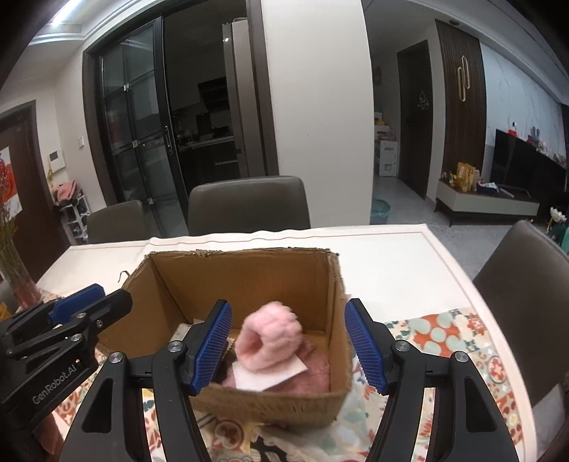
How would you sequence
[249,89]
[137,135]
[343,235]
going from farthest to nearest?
[137,135] → [249,89] → [343,235]

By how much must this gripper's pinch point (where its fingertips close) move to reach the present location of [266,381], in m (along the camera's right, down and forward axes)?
(-0.025, 0.115, 0.079)

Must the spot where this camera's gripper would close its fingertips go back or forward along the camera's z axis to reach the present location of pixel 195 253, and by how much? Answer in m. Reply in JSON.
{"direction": "forward", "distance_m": 0.109}

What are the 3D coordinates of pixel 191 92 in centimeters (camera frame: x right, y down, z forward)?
(-152.9, -242.5, 262.0)

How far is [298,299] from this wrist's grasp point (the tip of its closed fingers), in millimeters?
135

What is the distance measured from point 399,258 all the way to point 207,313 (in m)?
0.386

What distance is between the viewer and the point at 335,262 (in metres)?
0.204

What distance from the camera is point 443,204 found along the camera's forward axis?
1.929 metres

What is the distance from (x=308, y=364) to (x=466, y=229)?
2.436 m

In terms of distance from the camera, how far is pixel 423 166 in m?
2.321

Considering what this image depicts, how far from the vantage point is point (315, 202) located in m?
1.401

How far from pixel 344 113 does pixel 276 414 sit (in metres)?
1.334

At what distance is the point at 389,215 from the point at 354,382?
2166 millimetres

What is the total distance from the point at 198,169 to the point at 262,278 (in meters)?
3.512

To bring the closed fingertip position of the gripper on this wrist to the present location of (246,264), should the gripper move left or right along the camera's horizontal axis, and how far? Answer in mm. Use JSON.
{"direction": "left", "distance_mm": 46}

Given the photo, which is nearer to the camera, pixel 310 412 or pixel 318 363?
pixel 310 412

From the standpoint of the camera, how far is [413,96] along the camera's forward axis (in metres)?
2.137

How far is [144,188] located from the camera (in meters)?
1.468

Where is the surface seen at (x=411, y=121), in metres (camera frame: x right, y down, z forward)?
(1.737, -1.747, 2.369)

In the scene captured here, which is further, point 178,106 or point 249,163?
point 178,106

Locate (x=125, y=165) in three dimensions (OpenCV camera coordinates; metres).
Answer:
(-1.353, -0.661, 1.372)

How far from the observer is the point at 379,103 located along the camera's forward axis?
3.044m

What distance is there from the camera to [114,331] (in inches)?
6.48

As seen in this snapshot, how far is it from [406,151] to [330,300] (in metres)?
3.336

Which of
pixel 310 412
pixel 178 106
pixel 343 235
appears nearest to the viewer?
pixel 310 412

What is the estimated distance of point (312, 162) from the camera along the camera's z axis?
125.6 centimetres

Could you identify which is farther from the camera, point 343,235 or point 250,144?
point 250,144
